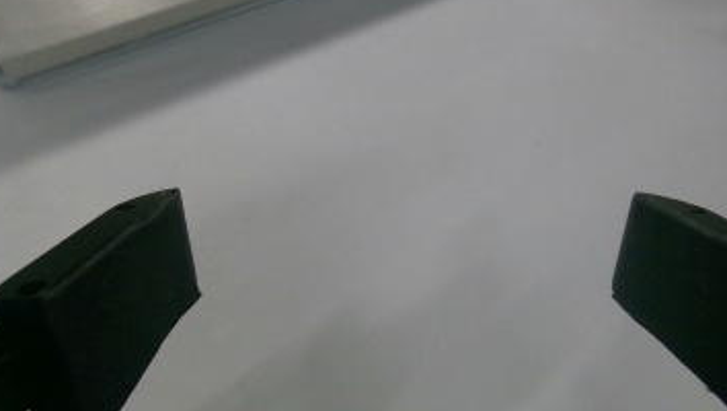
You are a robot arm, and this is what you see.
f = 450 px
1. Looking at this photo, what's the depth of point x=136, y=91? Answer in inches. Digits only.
7.9
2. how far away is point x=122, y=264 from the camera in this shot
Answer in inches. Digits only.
2.9
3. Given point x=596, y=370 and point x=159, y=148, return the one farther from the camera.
point x=159, y=148
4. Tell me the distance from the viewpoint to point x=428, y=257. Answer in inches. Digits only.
6.2
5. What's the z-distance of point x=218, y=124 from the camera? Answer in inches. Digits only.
7.5
